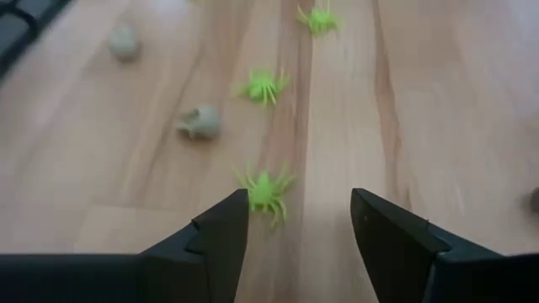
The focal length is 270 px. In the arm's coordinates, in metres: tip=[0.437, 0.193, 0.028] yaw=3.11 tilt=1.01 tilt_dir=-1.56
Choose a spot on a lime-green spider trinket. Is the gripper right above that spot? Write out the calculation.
Lime-green spider trinket: at (265, 189)
Spot straight below the gripper: (298, 210)
Offset right in the picture ≈ -0.013 m
Offset up in the picture ≈ 0.010 m
Picture right, in the arm's axes = (cos(yaw), sin(yaw)) = (cos(3.11), sin(3.11)) = (-1.000, 0.032)
Picture up, in the arm's axes = (-sin(yaw), cos(yaw)) = (-0.032, -1.000)
Move = offset right × picture right + offset up × picture up = -0.013 × (-1.000, 0.032) + 0.010 × (-0.032, -1.000) = (0.013, -0.010) m
Target = tip + move = (0.437, 0.193) + (0.013, -0.010) = (0.450, 0.183) m
Distance to move = √(0.013² + (-0.010)²) = 0.016 m
Lined up (within 0.02 m)? 0.016 < 0.02, so yes
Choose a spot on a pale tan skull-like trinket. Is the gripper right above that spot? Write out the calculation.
Pale tan skull-like trinket: at (200, 122)
Spot straight below the gripper: (298, 210)
Offset right in the picture ≈ -0.043 m
Offset up in the picture ≈ 0.038 m
Picture right, in the arm's axes = (cos(yaw), sin(yaw)) = (cos(3.11), sin(3.11)) = (-1.000, 0.032)
Picture up, in the arm's axes = (-sin(yaw), cos(yaw)) = (-0.032, -1.000)
Move = offset right × picture right + offset up × picture up = -0.043 × (-1.000, 0.032) + 0.038 × (-0.032, -1.000) = (0.042, -0.039) m
Target = tip + move = (0.437, 0.193) + (0.042, -0.039) = (0.479, 0.154) m
Distance to move = √(0.042² + (-0.039)²) = 0.057 m
Lined up (within 0.02 m)? 0.057 ≥ 0.02, so no
